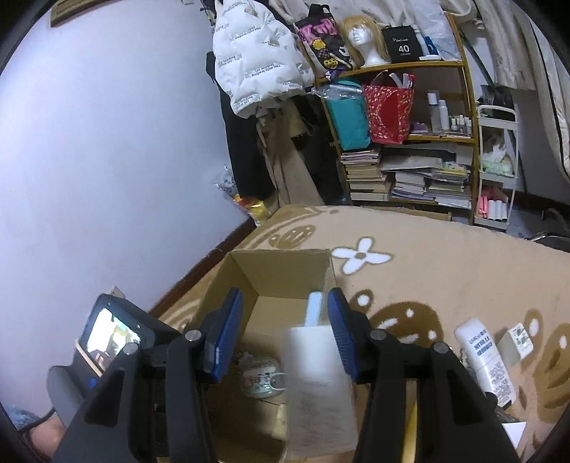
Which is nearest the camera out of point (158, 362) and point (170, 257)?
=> point (158, 362)
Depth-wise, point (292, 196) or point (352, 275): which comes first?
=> point (352, 275)
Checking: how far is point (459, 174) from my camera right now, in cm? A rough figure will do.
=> approx. 71 cm
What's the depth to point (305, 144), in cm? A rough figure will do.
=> approx. 109 cm
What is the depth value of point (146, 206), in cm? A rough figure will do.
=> approx. 95 cm
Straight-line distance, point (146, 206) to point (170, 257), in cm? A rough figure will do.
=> approx. 31 cm
